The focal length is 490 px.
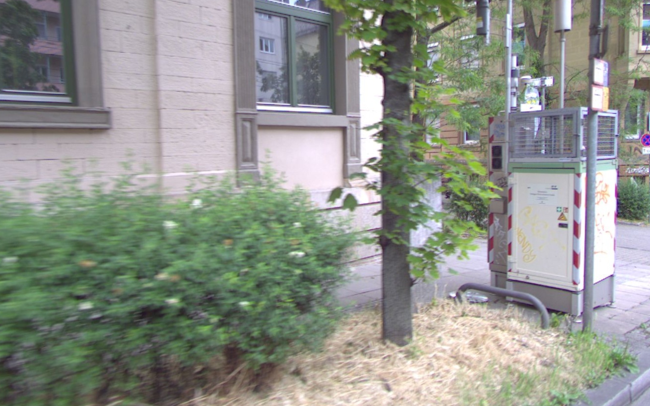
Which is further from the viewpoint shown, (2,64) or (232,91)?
(232,91)

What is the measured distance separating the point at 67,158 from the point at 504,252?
4.61 meters

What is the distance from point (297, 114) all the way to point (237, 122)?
904mm

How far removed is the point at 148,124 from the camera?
16.6 feet

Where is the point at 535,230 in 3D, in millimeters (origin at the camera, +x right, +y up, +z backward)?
(2158, -271, -5192)

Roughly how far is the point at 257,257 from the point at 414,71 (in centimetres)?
327

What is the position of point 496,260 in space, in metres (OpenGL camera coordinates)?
(1.96, -0.63, -5.78)

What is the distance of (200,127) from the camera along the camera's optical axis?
5392mm

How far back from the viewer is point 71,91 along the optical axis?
15.2 feet

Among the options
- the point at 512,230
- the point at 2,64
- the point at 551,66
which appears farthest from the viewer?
the point at 551,66

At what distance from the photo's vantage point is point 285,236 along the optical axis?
6.20m

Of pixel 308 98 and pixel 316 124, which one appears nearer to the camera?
pixel 316 124

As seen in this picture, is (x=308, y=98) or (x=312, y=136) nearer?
(x=312, y=136)

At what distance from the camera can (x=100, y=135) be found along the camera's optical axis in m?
4.72

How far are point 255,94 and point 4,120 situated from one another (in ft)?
8.81

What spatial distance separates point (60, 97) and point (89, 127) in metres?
0.41

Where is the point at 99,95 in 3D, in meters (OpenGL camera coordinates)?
(-2.20, 1.01, -4.62)

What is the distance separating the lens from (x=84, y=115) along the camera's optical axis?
4496mm

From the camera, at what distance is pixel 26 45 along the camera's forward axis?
180 inches

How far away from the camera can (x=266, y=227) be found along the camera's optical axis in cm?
599

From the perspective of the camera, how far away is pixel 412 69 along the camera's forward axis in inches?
131

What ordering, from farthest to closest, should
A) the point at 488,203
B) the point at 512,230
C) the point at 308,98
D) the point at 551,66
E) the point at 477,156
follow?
the point at 551,66 > the point at 308,98 > the point at 512,230 > the point at 488,203 > the point at 477,156

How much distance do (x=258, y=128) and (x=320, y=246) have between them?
1723 millimetres
